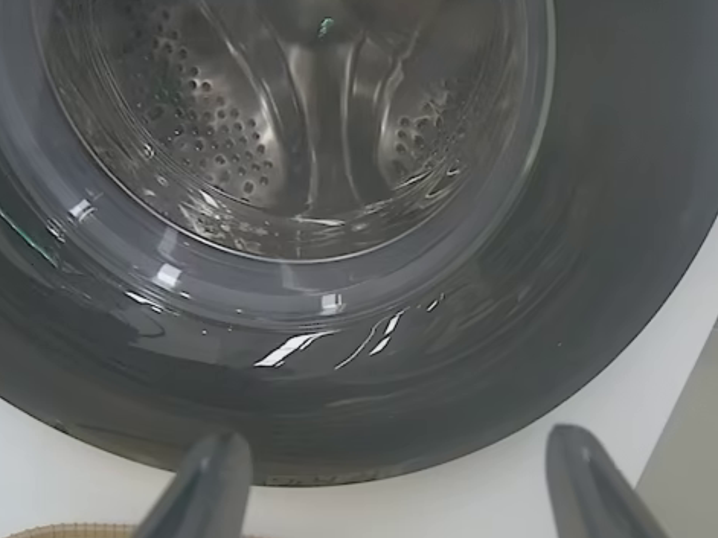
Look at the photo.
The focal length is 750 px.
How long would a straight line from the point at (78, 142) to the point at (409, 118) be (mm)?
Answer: Around 185 millimetres.
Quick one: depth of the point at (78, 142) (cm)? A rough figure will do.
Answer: Around 44 centimetres.
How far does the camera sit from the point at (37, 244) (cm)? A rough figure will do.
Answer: Around 42 centimetres.
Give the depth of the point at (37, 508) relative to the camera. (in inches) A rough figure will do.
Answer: Around 21 inches.
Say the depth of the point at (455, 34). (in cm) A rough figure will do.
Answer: Around 39 centimetres.
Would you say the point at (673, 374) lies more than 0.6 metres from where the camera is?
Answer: No.
